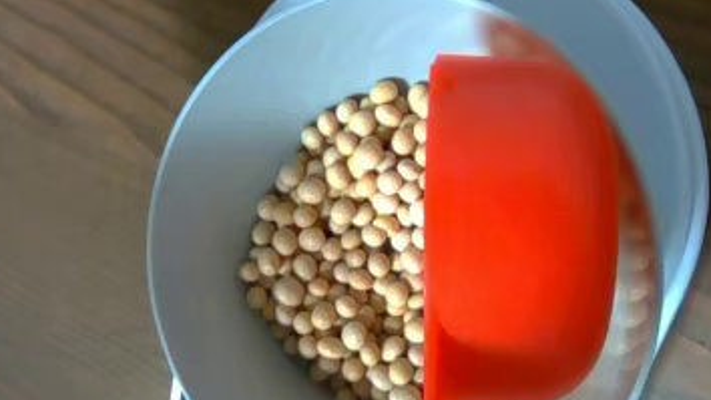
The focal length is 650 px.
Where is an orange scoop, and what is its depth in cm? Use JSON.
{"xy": [521, 145], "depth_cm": 9.0}
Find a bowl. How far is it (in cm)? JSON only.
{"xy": [366, 35], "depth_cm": 14.5}
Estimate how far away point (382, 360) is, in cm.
17.8
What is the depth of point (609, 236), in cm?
9.1
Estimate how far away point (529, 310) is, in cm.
9.0
